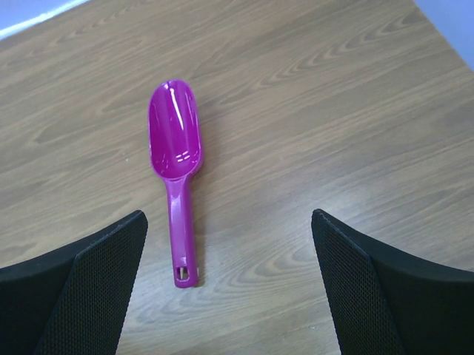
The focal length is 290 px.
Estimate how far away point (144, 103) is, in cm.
39.9
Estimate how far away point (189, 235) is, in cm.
29.8
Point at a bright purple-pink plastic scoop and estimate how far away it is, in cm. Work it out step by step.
Pixel: (175, 137)
Endpoints: (167, 81), (192, 286)
Span in the image = √((192 - 167)² + (286 - 81)²) = 207 px
True span ≈ 22.5 cm
Depth = focal length × true span / span in the image = 290 × 22.5 / 207 = 31.5 cm
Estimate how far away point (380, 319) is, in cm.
8.0
